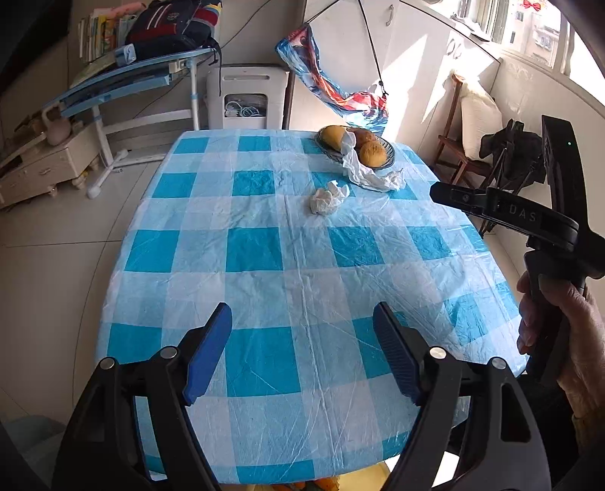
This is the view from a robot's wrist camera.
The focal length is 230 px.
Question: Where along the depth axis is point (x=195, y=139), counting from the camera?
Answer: 356 mm

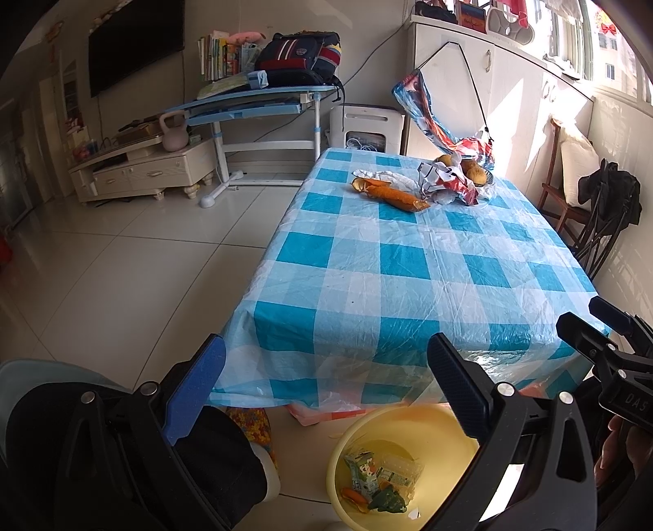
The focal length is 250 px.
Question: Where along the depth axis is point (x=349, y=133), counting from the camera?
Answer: 1123 mm

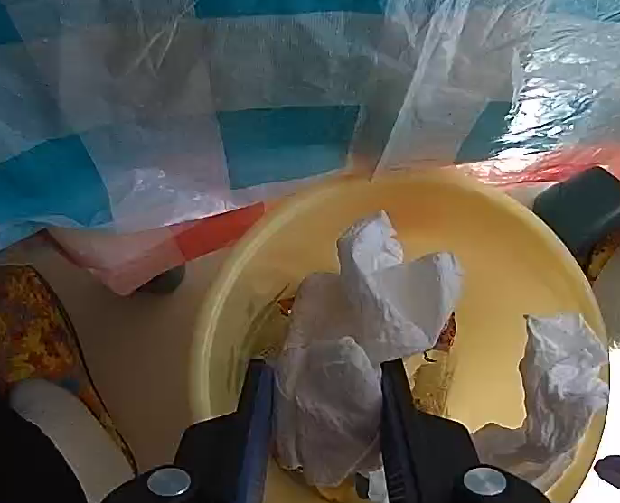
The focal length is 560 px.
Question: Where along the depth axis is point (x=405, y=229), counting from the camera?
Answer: 346 mm

